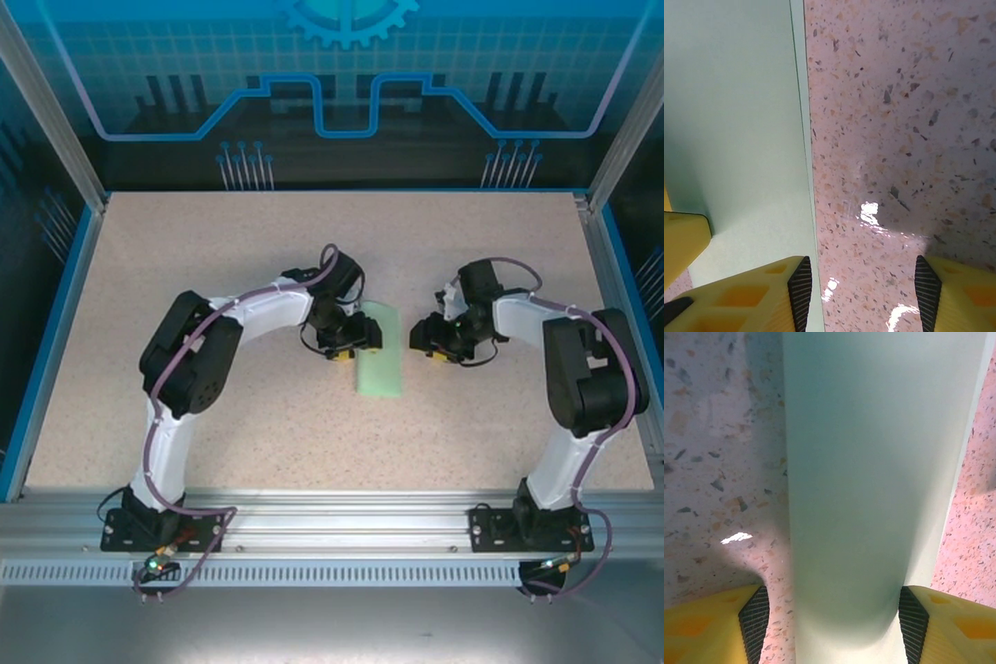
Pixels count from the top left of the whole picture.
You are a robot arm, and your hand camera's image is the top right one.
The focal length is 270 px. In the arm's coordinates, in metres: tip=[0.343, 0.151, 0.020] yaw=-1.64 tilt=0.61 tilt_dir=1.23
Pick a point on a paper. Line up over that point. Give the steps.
Paper: pixel (719, 104)
Spot straight below the gripper: (882, 250)
Error right in the picture: about -0.081 m
Error up in the picture: about 0.053 m
Picture right, in the arm's axes = (cos(yaw), sin(yaw)) = (cos(-1.64), sin(-1.64)) = (-0.069, -0.998)
Picture up, in the arm's axes = (-sin(yaw), cos(yaw)) = (0.998, -0.069)
Move = error right * picture right + error up * picture up = -0.081 * (-0.069, -0.998) + 0.053 * (0.998, -0.069) = (0.058, 0.077) m
Goal = tip + move = (0.343, 0.151) + (0.058, 0.077) = (0.401, 0.228) m
Length of the move = sqrt(0.058^2 + 0.077^2) = 0.096 m
Lined up already (within 0.02 m)? 0.096 >= 0.02, so no
